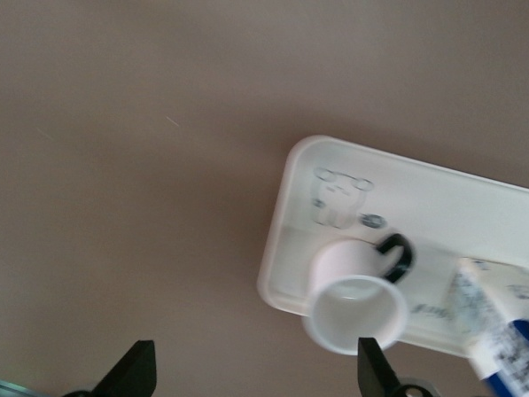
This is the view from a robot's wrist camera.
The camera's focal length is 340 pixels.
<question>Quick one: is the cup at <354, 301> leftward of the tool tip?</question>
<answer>no</answer>
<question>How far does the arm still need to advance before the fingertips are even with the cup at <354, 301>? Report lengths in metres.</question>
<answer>0.25</answer>
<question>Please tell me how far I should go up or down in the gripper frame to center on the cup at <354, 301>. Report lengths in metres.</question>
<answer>down by 0.06</answer>
